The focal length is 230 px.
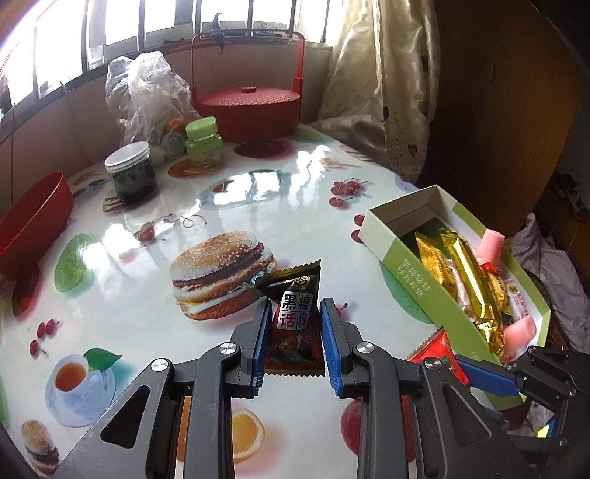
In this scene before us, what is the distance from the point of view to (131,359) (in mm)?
124

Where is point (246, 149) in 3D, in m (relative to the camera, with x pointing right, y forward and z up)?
(-0.077, 0.344, 0.162)

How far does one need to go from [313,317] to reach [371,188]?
0.762 ft

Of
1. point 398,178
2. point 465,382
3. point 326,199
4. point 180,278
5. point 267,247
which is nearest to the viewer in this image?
point 465,382

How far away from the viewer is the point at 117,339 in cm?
13.2

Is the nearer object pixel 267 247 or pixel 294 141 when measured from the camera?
pixel 267 247

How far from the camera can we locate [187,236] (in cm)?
21.0

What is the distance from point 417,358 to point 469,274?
4.17 inches

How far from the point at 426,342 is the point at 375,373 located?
0.250 feet

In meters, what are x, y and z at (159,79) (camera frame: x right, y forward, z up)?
(-0.222, 0.248, 0.280)

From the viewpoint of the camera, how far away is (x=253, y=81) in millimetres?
470

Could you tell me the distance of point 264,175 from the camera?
28.9 centimetres

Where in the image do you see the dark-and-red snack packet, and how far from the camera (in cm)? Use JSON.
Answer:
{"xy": [295, 321], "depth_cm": 10.8}

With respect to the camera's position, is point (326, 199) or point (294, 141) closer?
point (326, 199)

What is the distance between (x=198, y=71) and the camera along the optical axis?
14.44 inches

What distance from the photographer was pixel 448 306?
144mm

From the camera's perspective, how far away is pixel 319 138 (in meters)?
0.40

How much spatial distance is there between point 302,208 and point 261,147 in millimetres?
174
